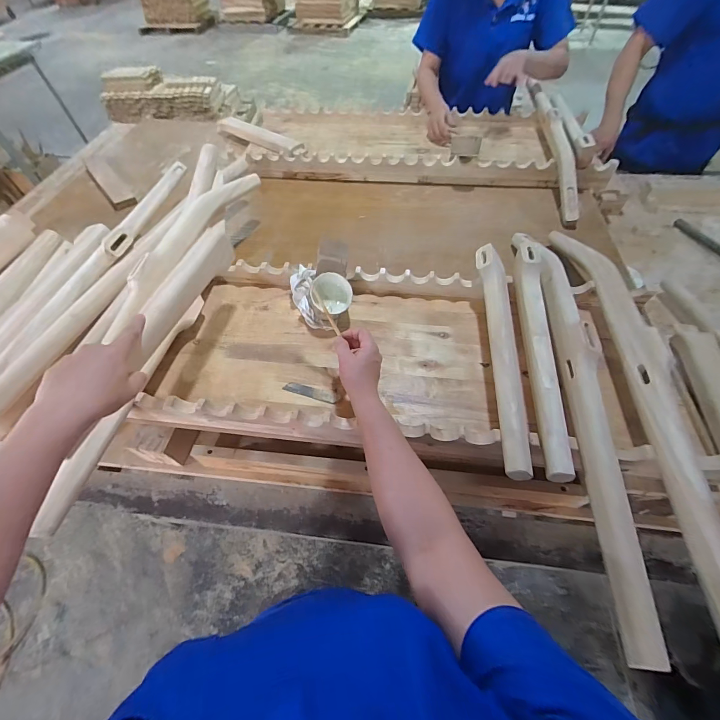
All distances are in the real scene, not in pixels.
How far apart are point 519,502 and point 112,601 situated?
1.416 meters

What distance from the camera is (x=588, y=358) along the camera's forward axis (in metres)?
0.502

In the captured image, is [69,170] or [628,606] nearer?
[628,606]

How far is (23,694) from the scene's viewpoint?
1056 millimetres

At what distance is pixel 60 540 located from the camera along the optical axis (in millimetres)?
1306

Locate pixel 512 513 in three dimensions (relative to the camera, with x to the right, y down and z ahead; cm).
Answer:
(27.5, 27.7, 62.3)

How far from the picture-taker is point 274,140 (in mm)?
1095

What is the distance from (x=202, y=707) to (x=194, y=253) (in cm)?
52.3

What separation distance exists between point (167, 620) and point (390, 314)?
1.302 m

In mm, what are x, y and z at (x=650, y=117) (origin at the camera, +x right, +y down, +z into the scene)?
(910, -762, 1084)

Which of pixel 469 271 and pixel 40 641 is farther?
pixel 40 641

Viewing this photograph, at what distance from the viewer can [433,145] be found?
42.41 inches

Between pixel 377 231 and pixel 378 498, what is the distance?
673 millimetres

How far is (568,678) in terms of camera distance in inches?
9.10

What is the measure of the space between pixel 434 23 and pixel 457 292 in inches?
41.07

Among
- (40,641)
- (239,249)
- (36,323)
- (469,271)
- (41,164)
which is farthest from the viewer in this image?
(41,164)

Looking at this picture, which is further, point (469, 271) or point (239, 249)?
point (239, 249)

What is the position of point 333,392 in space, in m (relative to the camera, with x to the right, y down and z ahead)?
(-0.045, 0.055, 0.588)

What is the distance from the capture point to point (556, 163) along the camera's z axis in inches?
35.30

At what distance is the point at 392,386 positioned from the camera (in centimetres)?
59.4

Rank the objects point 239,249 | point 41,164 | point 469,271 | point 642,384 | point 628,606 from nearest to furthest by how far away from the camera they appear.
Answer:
point 628,606 → point 642,384 → point 469,271 → point 239,249 → point 41,164

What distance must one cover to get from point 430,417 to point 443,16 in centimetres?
131.0

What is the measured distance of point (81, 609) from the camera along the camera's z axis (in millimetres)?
1192
